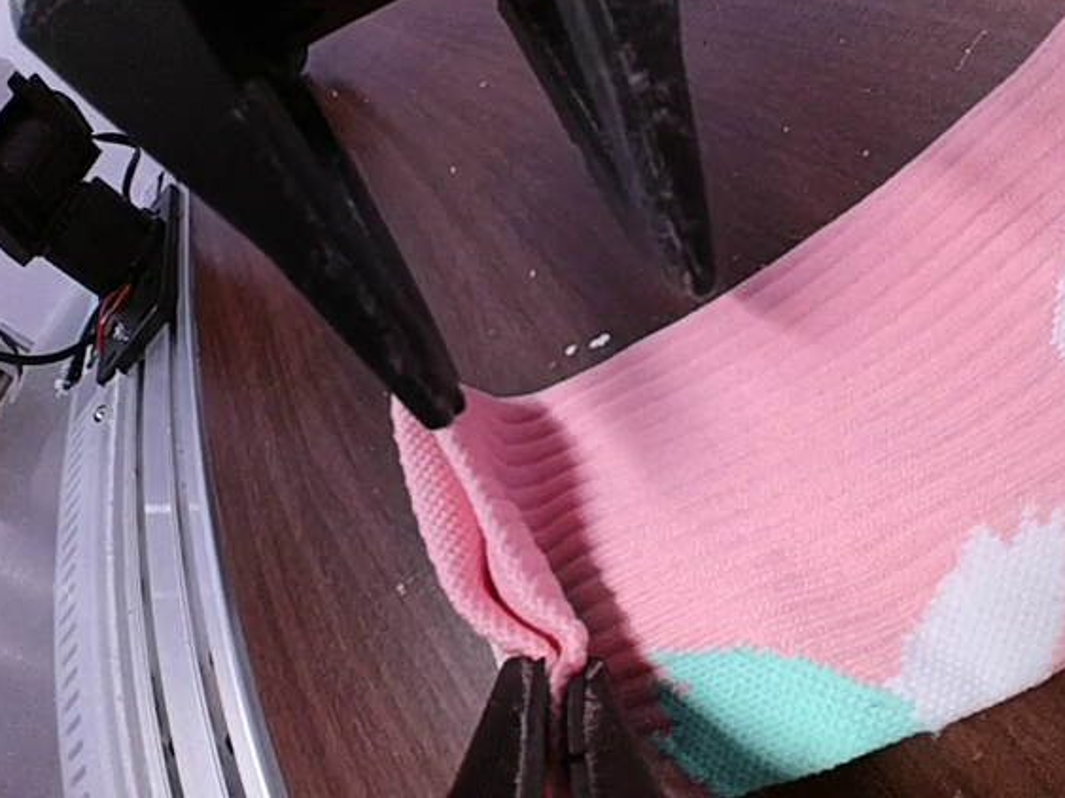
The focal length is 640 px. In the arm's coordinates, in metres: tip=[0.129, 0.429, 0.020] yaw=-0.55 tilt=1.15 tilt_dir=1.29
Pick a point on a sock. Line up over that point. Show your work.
Sock: at (833, 513)
Where the gripper would land: (575, 687)
Gap right in the image ≈ 0.046 m
Gap up in the image ≈ 0.020 m
Image right, in the arm's axes = (cos(yaw), sin(yaw)) = (cos(-0.55), sin(-0.55)) = (0.853, -0.523)
Image up, in the arm's axes = (-sin(yaw), cos(yaw)) = (0.523, 0.853)
Move = gap right * image right + gap up * image up = 0.046 * (0.853, -0.523) + 0.020 * (0.523, 0.853) = (0.050, -0.007) m
Target = tip + move = (0.129, 0.429) + (0.050, -0.007) = (0.179, 0.422) m
Length of the move = sqrt(0.050^2 + (-0.007)^2) = 0.050 m
Lined up to begin with (within 0.02 m)? 0.050 >= 0.02, so no
